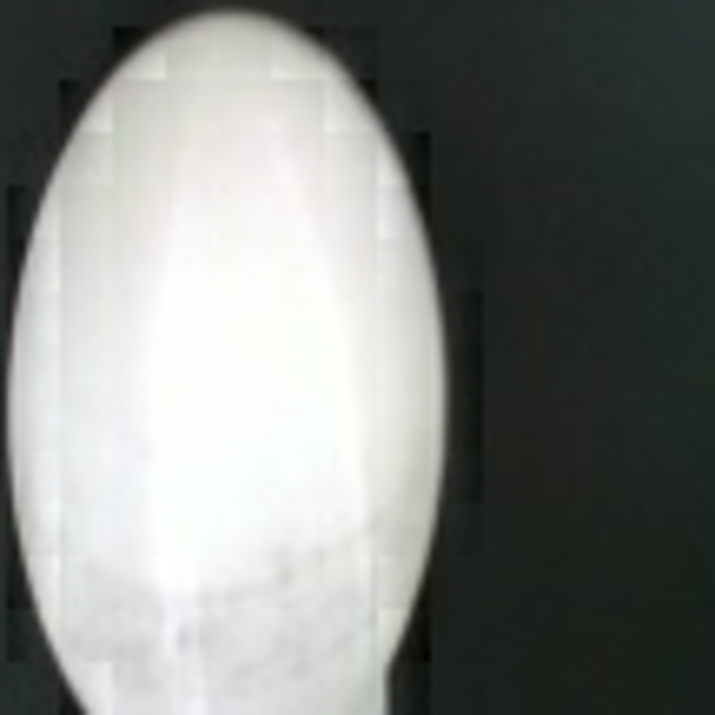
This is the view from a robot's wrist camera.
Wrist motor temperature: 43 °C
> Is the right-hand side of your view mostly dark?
Yes, it's mostly dark.
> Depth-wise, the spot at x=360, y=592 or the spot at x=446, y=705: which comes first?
spot at x=360, y=592
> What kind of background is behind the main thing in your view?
A plain, very dark background
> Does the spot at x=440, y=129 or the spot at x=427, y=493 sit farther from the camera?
spot at x=440, y=129
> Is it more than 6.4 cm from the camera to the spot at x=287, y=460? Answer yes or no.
Yes.
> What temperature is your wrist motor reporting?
My wrist motor is reporting 43 °C.
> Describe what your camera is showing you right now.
A smooth, white, rounded oval object with faint greyish marks near its lower end is seen close up against a plain, nearly black background.
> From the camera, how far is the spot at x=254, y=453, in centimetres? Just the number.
12.3
